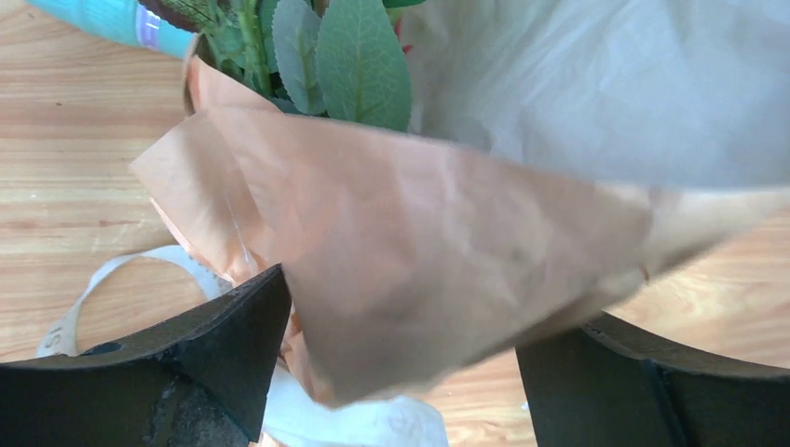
In which direction and by how much should the end effector translate sideways to align with the teal tube at (102, 20)? No need to be exact. left by 15 cm
Tell me how much farther the gripper must advance to line up with the teal tube at (102, 20). No need to be exact. 12 cm
